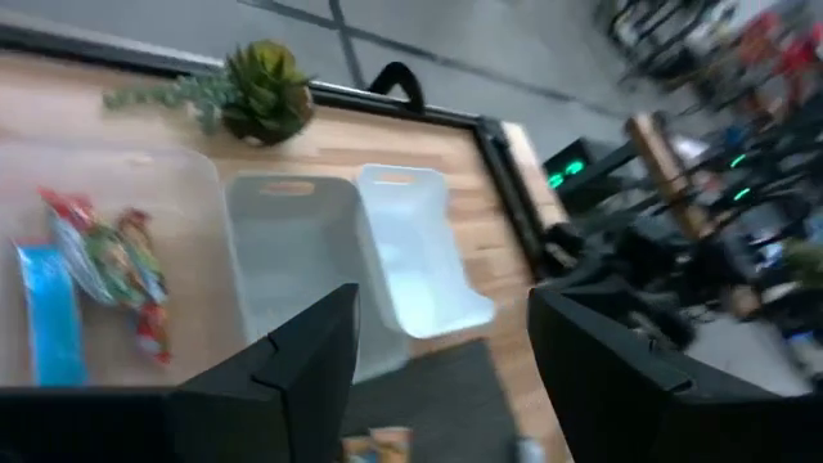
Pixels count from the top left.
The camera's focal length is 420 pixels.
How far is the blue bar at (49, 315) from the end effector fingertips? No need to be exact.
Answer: About 31 cm from the blue bar at (49, 315).
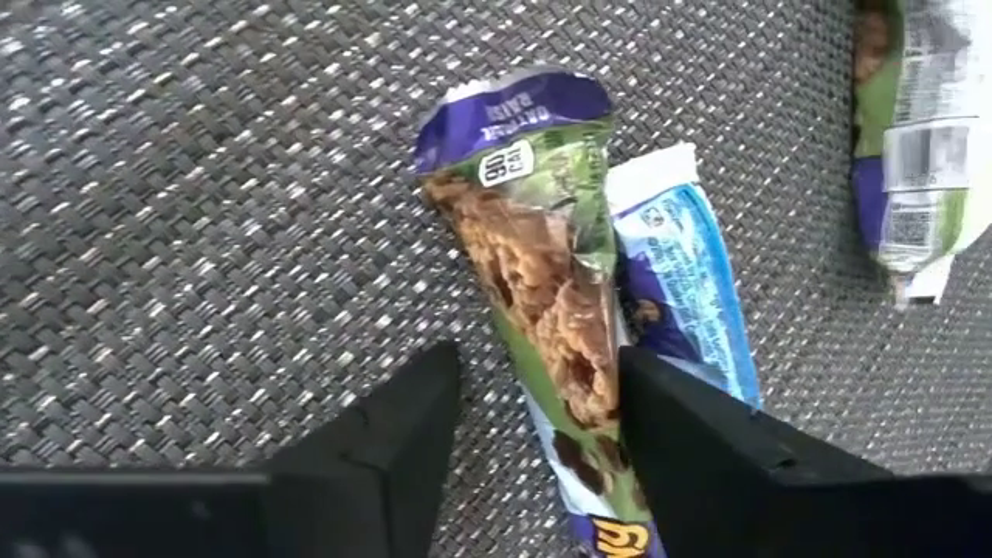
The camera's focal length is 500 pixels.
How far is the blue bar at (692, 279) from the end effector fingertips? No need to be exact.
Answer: About 4 cm from the blue bar at (692, 279).
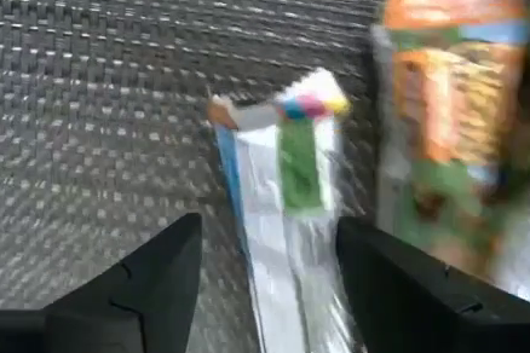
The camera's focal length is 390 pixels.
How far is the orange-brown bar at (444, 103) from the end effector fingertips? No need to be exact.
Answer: About 6 cm from the orange-brown bar at (444, 103).
